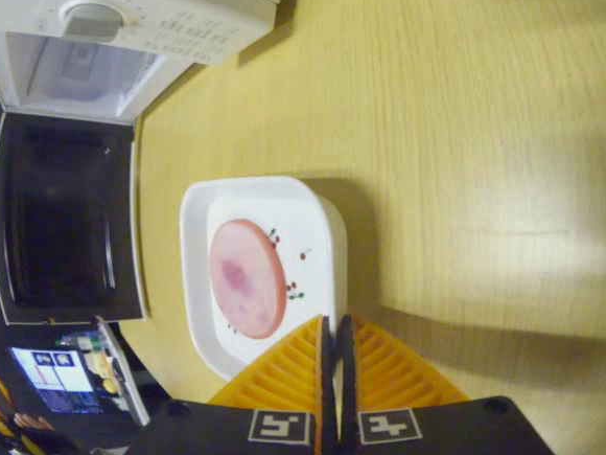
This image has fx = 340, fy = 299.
Operator: Estimate depth: the spot at (305, 46). I need it in mm.
Robot: 186 mm
Operator: Which is farther from the spot the photo was taken from, the pink slice @ (247, 277) or the spot at (528, 255)?
Robot: The pink slice @ (247, 277)
Operator: depth from camera for the spot at (392, 129)
I need it in mm.
Robot: 152 mm
